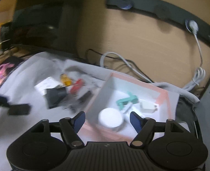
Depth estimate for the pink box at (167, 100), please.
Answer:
25.7 cm.
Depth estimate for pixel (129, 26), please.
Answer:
35.4 cm.
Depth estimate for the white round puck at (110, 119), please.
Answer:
19.9 cm.
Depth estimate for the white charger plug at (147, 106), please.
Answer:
28.7 cm.
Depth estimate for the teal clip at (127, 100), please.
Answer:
28.8 cm.
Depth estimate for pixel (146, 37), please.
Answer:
34.9 cm.
